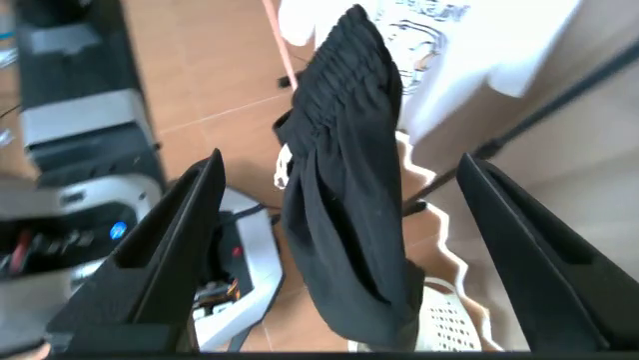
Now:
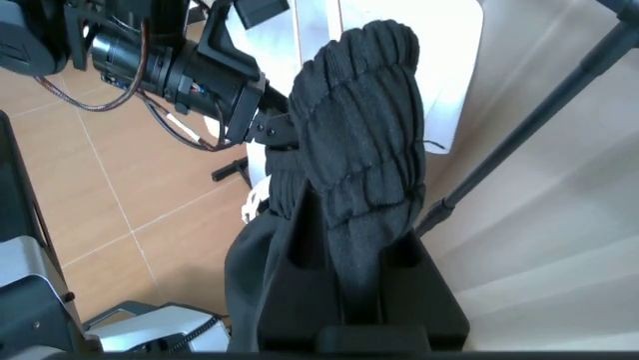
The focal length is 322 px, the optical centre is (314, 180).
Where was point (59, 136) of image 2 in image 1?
[148, 19]
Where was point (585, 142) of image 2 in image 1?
out of view
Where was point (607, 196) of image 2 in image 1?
out of view
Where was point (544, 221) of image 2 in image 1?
[602, 186]
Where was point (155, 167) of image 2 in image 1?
[228, 63]
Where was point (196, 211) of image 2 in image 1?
[259, 112]
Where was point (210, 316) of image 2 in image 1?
[256, 204]
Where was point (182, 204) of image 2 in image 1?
[247, 103]
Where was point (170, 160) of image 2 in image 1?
[242, 59]
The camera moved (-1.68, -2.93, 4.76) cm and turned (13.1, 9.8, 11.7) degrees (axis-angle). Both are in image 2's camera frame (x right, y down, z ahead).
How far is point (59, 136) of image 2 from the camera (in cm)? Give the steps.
In image 1: (148, 19)
Lens distortion: small
With the camera's turn undone = (148, 19) rotated by (-13.1, -9.8, -11.7) degrees = (63, 132)
Shift in x = 63 - 59 = 4 px, too small to triangulate
Depth ≈ 138.0 cm
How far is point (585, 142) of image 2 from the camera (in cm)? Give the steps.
In image 1: out of view, so can't triangulate
Depth ≈ 56.1 cm
